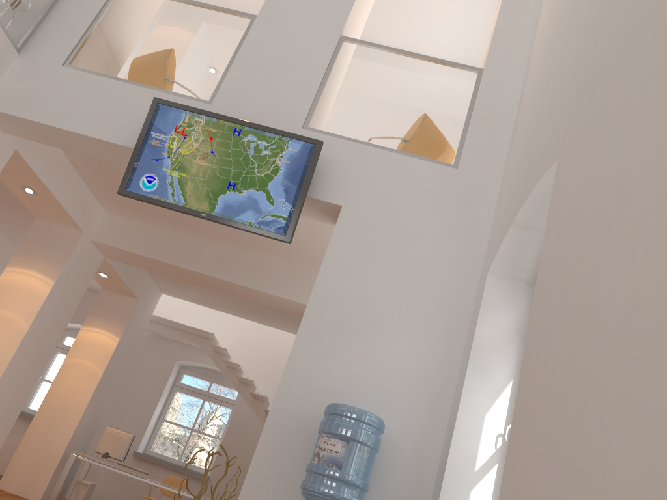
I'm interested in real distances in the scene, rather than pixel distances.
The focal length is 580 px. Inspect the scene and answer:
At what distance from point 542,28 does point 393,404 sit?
126 inches

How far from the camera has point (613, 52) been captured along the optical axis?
222cm

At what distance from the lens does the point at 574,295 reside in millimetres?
1833

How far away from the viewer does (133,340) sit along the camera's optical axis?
906cm

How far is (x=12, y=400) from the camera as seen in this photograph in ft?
21.0

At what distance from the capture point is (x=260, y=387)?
10.2 metres

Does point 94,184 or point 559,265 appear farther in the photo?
point 94,184

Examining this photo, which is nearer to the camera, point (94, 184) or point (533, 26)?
point (533, 26)

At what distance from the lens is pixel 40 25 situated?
17.1ft

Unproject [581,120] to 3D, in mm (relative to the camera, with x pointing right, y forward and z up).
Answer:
(1038, 2413, 540)

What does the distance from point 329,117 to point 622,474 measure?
13.1 ft

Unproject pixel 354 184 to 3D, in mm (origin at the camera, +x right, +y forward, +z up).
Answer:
(160, 4503, 510)

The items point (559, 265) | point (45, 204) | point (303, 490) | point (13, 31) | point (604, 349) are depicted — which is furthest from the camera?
point (45, 204)

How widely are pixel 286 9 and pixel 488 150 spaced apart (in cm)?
231

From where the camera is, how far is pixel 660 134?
4.92ft

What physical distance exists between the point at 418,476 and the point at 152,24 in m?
4.42

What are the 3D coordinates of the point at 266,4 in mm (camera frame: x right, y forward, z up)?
(-625, 5356, 2280)

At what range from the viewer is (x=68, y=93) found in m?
4.88

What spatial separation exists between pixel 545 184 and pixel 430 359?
4.87 ft

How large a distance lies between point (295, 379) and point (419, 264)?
122 cm

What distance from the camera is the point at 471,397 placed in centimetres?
349

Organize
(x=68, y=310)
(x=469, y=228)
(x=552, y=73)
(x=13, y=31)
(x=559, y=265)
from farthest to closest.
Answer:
(x=68, y=310) → (x=13, y=31) → (x=469, y=228) → (x=552, y=73) → (x=559, y=265)

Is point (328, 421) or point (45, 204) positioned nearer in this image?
point (328, 421)
